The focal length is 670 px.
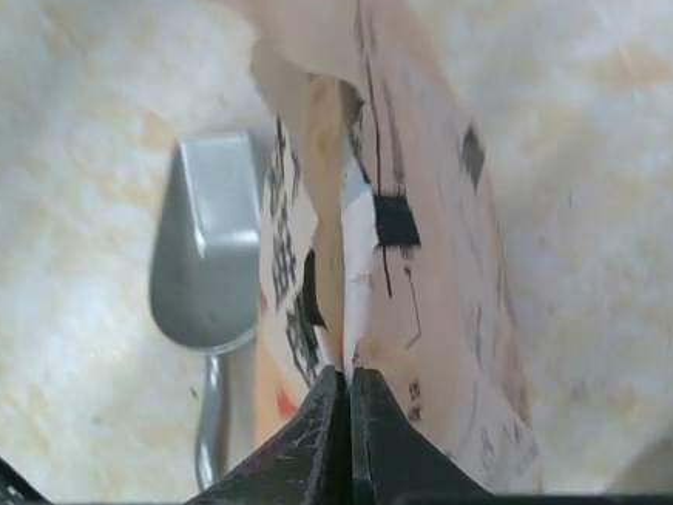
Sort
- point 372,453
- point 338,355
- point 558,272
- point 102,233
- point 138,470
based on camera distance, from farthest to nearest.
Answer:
point 102,233, point 138,470, point 558,272, point 338,355, point 372,453

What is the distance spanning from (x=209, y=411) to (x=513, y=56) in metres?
0.30

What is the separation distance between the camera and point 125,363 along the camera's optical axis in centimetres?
45.2

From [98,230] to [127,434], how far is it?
14.1 cm

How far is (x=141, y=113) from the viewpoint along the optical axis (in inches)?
18.90

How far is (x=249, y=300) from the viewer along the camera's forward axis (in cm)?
43.0

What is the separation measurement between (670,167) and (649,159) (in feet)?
0.04

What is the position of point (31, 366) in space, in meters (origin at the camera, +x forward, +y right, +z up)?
(0.465, -0.209, -0.079)

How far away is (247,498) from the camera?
0.249 ft

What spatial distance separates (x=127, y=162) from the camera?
0.48 m

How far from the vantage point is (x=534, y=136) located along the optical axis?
0.42 m

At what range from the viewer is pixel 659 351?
0.39 m

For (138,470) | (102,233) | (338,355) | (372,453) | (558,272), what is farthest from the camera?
(102,233)

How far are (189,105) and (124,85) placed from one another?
0.172 feet

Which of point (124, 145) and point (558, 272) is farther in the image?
point (124, 145)

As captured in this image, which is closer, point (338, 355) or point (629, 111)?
point (338, 355)

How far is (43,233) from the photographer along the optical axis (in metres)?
0.48

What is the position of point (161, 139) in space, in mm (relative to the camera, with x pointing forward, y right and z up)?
(473, -121, 77)

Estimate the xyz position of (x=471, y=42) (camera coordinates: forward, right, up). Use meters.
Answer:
(0.440, 0.089, 0.137)

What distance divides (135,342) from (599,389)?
30.0 cm

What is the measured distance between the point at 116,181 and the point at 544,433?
33.0 cm

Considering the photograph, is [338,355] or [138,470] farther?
[138,470]

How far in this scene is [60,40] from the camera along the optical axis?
50.3 cm
